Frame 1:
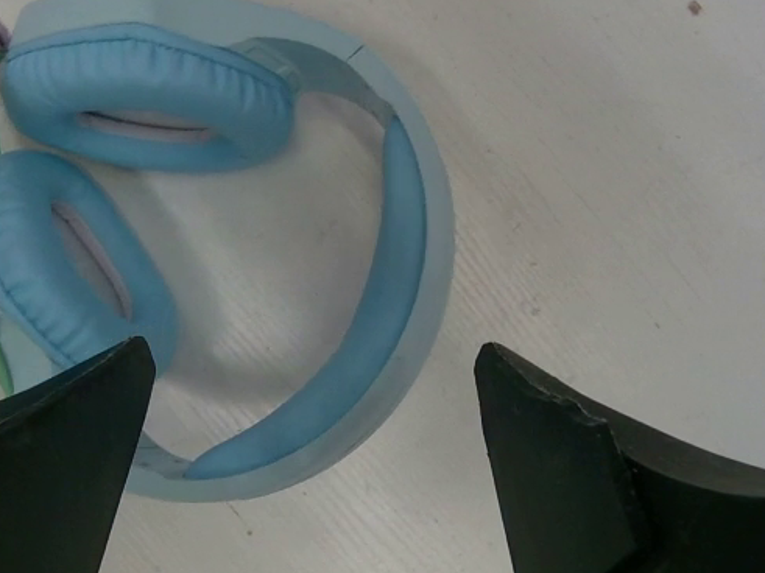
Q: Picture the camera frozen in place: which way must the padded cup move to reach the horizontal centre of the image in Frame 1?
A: right
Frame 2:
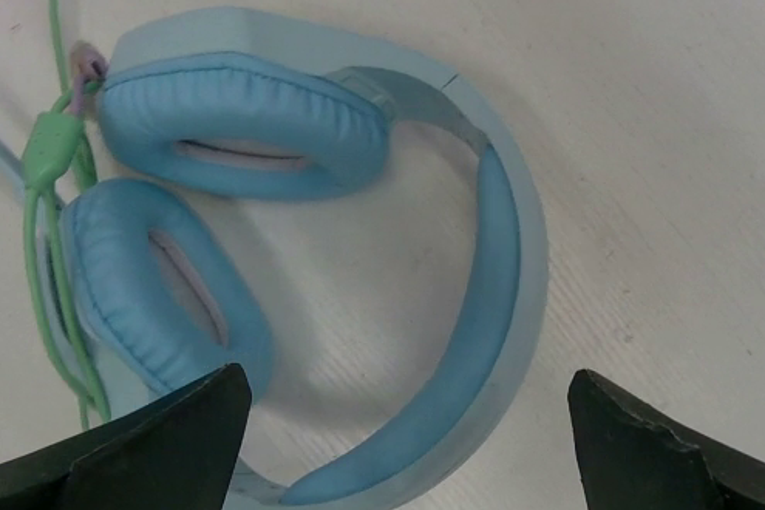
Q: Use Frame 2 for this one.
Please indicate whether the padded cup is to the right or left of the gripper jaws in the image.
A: left
